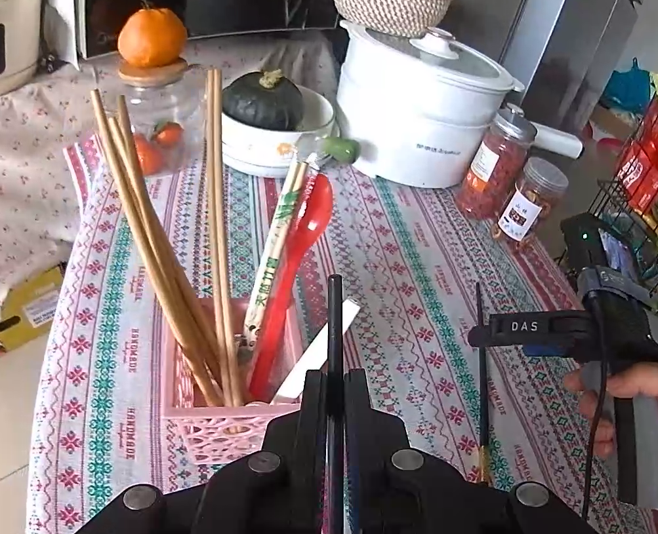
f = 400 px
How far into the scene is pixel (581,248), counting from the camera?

about 24.8cm

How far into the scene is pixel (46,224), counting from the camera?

about 56.2cm

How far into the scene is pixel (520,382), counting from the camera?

about 35.8cm

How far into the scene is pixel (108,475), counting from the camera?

about 22.9cm

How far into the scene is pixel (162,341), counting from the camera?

about 31.5cm

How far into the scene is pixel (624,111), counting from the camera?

about 204.0cm

